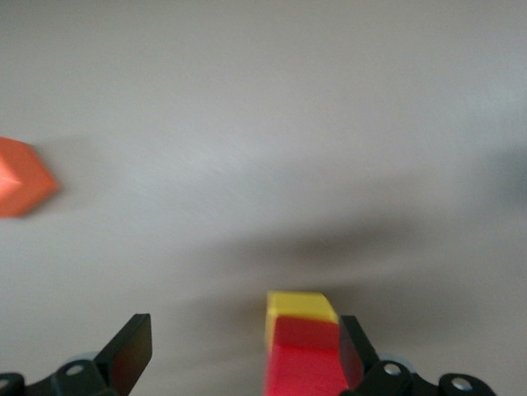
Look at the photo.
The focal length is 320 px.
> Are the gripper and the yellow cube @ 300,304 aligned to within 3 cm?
no
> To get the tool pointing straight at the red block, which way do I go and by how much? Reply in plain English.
You point straight at the red block after moving 3.4 cm to the right and 3.9 cm down.
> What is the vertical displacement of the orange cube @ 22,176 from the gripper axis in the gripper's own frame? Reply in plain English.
In the wrist view, the vertical jog that puts the tool tip in line with the orange cube @ 22,176 is 7.4 cm up.
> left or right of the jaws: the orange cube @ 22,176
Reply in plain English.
To bring the tool in line with the orange cube @ 22,176, nudge it left.
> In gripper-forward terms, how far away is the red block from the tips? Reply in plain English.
Along where the gripper points, the separation between its tips and the red block is 2.6 cm.
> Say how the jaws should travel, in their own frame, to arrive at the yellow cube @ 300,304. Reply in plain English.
In the gripper's own frame, the offset from the fingertips to the yellow cube @ 300,304 is 3.8 cm to the right, 2.9 cm down and 9.2 cm forward.
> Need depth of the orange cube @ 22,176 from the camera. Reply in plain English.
The z-distance from the camera to the orange cube @ 22,176 is 24.4 cm.
